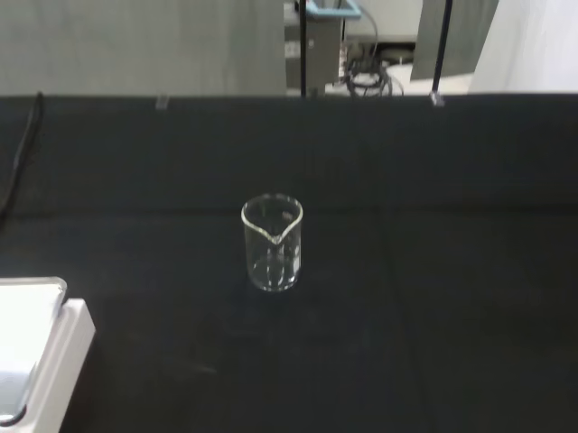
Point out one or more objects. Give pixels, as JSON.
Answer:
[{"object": "beaker", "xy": [272, 242]}]

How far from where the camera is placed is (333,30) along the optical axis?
2254 mm

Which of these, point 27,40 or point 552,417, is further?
point 27,40

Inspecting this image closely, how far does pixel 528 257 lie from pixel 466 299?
120mm

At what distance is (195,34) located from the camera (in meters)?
1.630

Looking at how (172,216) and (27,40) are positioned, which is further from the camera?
(27,40)

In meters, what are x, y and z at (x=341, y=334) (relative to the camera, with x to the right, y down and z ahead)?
(0.055, 0.128, 0.604)

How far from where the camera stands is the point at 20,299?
1.785 feet

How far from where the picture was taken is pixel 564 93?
1032 mm

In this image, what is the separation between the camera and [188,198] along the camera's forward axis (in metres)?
0.783

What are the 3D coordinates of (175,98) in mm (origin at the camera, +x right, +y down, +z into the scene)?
(-210, -216, 1005)

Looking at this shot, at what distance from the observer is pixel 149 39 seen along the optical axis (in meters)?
1.614

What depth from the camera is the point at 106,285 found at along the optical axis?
2.147 ft

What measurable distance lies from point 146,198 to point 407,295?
15.14 inches

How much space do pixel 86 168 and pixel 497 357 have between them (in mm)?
622

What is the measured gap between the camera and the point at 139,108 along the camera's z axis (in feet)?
3.196

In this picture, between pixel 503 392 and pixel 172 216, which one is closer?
pixel 503 392

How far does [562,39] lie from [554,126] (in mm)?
524
